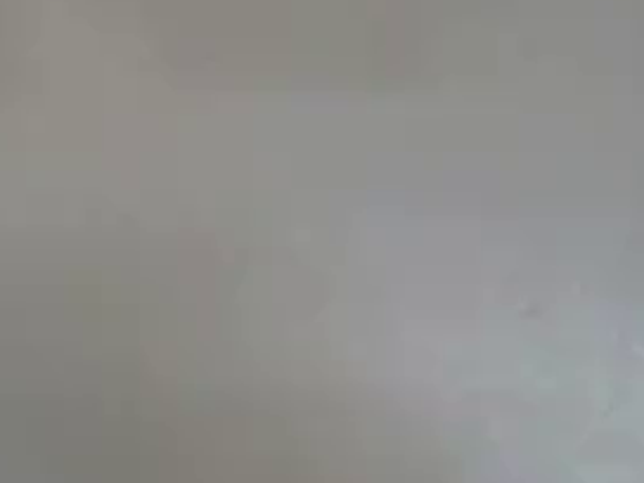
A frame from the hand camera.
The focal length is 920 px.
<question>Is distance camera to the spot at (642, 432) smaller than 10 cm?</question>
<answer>nope</answer>
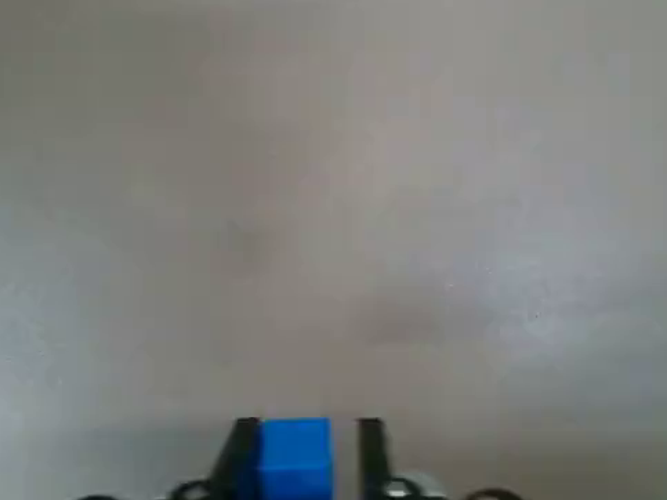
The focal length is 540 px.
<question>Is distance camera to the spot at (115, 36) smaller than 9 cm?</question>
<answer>nope</answer>
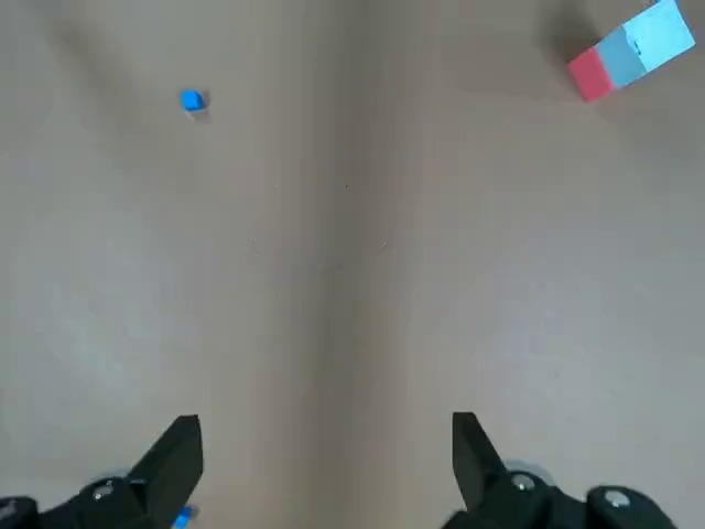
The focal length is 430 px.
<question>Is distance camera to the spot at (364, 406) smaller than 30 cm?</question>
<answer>nope</answer>
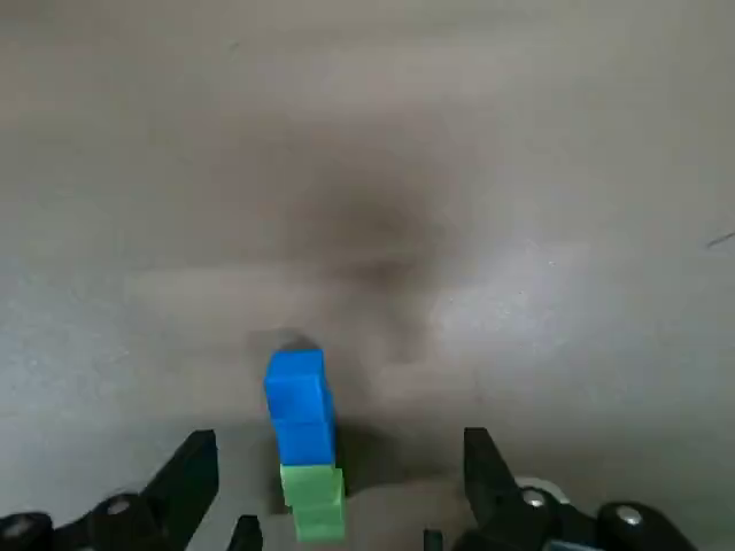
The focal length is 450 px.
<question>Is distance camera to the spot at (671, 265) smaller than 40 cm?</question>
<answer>yep</answer>
